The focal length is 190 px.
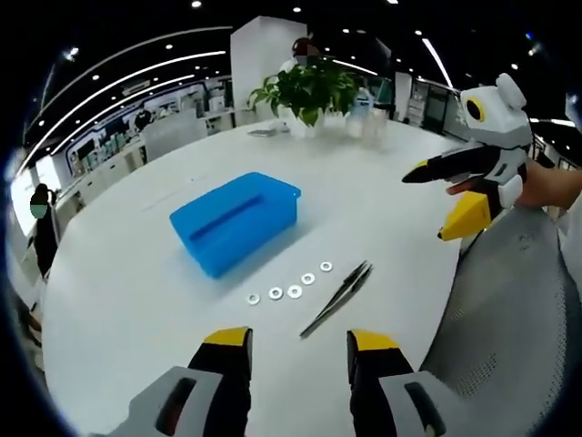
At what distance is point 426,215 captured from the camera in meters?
0.314

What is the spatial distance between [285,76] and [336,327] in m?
0.723

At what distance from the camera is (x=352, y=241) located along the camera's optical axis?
0.882 feet

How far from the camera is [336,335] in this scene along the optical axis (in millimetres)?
172

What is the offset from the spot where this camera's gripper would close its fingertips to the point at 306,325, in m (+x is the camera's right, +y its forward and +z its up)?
(0.002, 0.067, -0.033)

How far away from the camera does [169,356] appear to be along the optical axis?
0.473 ft

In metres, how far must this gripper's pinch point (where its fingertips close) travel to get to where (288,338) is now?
0.073

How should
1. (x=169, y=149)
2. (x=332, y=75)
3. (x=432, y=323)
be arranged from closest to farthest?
(x=432, y=323) → (x=332, y=75) → (x=169, y=149)

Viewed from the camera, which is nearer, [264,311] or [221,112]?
[264,311]

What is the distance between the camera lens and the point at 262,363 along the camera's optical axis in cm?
15.2

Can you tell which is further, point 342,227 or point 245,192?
point 245,192

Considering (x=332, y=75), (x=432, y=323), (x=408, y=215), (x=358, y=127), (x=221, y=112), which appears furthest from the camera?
(x=221, y=112)

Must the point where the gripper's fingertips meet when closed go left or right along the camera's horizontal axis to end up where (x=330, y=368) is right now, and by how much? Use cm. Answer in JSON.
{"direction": "right", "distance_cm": 2.4}

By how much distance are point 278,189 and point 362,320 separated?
0.226m

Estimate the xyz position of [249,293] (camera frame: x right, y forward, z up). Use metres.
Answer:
(-0.060, 0.210, -0.066)

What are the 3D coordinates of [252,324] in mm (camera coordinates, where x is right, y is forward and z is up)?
(-51, 183, -93)

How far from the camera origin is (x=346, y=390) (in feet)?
0.427

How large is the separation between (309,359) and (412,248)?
8.27 inches

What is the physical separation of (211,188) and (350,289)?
37.2cm

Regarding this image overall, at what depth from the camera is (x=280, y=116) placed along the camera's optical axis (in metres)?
0.675

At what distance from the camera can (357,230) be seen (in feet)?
0.934

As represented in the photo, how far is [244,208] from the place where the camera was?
0.325m

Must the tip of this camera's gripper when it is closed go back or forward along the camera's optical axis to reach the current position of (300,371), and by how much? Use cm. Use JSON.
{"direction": "forward", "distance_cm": 3.1}

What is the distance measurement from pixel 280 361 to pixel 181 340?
0.376 ft

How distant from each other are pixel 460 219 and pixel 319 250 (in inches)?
7.27

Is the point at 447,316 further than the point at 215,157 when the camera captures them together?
No

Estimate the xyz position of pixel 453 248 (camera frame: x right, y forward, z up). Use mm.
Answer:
(254, 248, -21)
